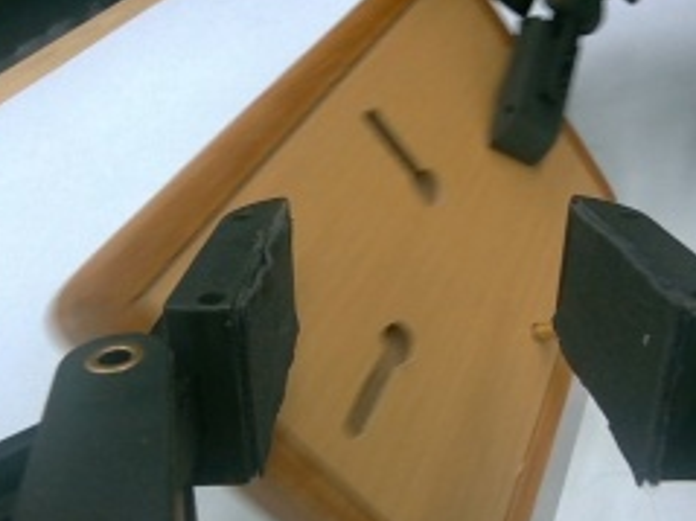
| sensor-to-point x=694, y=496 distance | 6.6 inches. |
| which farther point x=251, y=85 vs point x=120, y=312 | Point x=251, y=85. |
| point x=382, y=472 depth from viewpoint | 5.3 inches. |
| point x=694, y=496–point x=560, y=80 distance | 5.1 inches. |
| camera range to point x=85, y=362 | 3.0 inches. |
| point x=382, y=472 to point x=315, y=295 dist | 1.6 inches. |
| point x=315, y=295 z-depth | 5.0 inches. |
